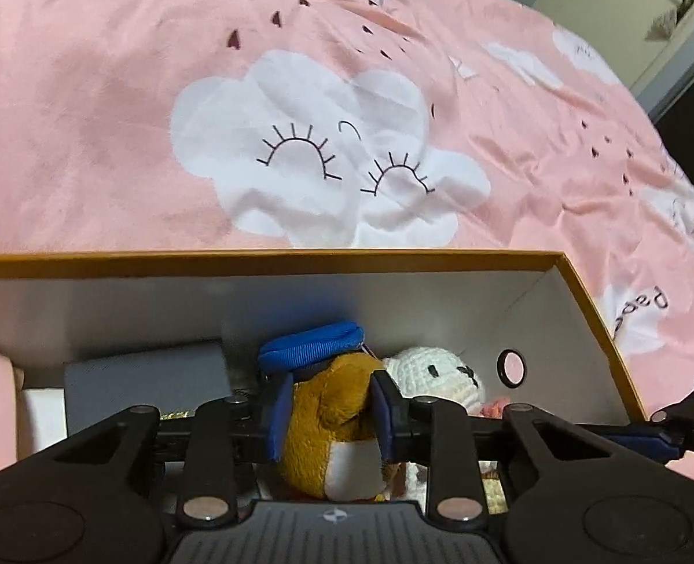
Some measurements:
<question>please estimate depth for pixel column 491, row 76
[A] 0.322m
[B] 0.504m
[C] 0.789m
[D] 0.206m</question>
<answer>[B] 0.504m</answer>
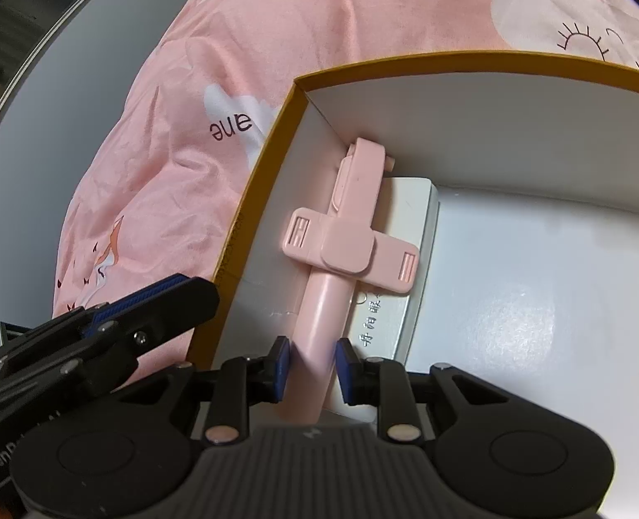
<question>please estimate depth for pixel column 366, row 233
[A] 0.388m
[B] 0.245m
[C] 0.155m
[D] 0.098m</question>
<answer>[C] 0.155m</answer>
